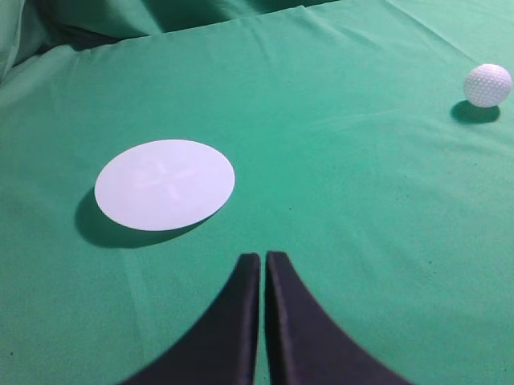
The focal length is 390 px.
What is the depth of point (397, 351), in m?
0.219
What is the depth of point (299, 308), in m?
0.086
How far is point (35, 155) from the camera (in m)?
0.412
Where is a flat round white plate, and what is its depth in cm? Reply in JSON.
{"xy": [165, 183], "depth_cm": 34.3}
